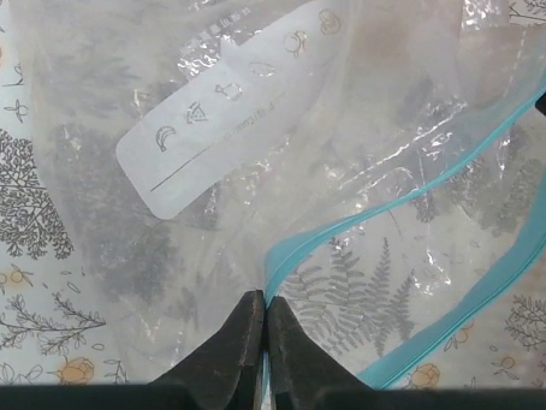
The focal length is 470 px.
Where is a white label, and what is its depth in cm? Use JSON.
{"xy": [221, 122], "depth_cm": 28.0}
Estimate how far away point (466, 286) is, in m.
0.305
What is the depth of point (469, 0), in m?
0.291
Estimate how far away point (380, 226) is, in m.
0.296
